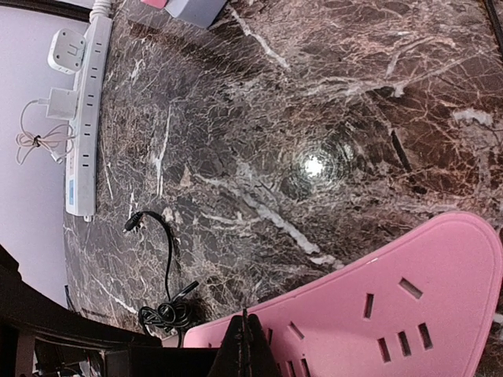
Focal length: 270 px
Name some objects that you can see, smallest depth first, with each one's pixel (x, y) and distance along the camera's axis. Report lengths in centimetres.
- pink block: [424, 303]; 5.8 cm
- black cable: [174, 313]; 17.4 cm
- white power adapter: [67, 46]; 29.7 cm
- white power adapter: [61, 104]; 30.1 cm
- white cable: [69, 138]; 30.3 cm
- white power strip: [81, 162]; 30.9 cm

